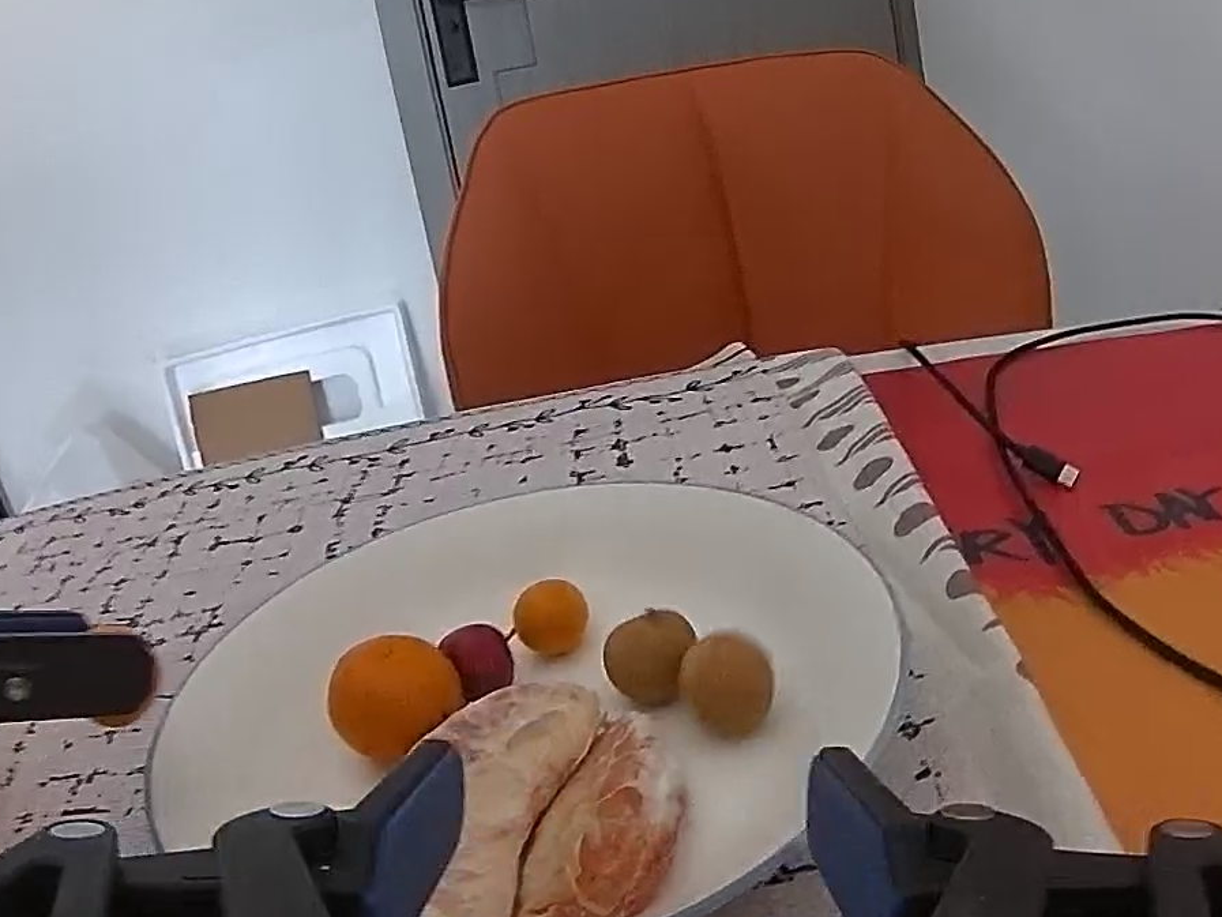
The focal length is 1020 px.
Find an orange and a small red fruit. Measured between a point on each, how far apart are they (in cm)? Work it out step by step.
Orange: at (393, 688), depth ≈ 27.6 cm
Small red fruit: at (482, 657), depth ≈ 29.8 cm
Gap across the image ≈ 2.3 cm
Depth gap = 29.8 − 27.6 = 2.2 cm
Straight-line distance = √(gap across the image² + depth gap²) = √(2.3² + 2.2²) = 3.2 cm
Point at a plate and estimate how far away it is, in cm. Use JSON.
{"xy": [248, 737], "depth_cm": 28.1}
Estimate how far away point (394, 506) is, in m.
0.456
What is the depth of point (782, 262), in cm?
80.9
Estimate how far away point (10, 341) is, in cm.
169.0
